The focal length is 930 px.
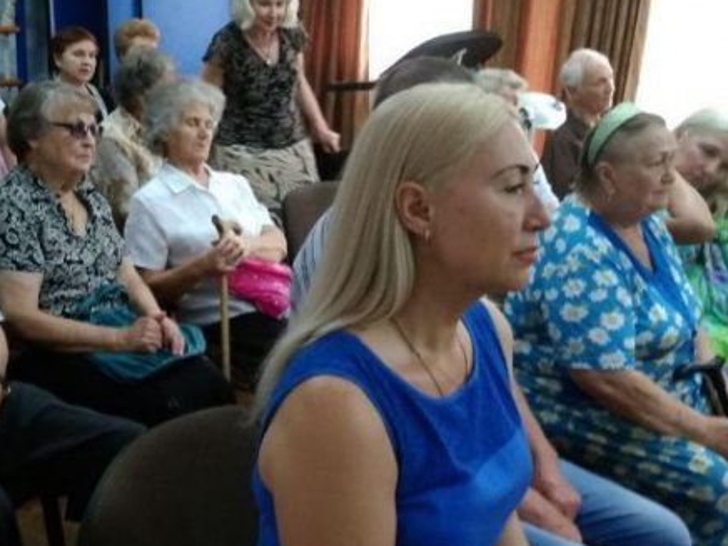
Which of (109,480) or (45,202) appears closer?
(109,480)

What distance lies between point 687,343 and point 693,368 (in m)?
0.10

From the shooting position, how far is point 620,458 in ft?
6.13

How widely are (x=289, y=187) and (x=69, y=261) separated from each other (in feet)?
5.20

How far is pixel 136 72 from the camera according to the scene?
3.22 meters

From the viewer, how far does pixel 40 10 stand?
17.1ft

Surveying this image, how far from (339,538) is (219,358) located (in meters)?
1.79

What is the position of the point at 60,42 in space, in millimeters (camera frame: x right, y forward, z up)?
(-1290, 3922, 980)

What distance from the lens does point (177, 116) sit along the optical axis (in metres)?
2.55

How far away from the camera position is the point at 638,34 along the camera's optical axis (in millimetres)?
4445

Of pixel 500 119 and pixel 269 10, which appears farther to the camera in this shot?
pixel 269 10

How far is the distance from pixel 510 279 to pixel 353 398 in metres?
0.25

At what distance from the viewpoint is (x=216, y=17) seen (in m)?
5.35

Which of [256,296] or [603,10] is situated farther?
[603,10]

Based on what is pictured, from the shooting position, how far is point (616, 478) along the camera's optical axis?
1893 mm

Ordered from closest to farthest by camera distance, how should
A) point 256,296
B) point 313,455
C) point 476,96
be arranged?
point 313,455 < point 476,96 < point 256,296

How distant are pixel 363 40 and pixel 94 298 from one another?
3530mm

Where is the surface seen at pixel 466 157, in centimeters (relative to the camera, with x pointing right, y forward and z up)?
(11, 99, 12)

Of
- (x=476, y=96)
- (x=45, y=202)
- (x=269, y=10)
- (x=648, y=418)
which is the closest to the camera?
(x=476, y=96)

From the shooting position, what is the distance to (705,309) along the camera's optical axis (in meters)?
2.50

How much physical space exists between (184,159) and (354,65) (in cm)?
306

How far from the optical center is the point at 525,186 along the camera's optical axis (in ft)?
3.41

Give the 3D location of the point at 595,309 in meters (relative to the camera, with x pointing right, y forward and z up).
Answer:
(0.43, 1.76, -0.07)
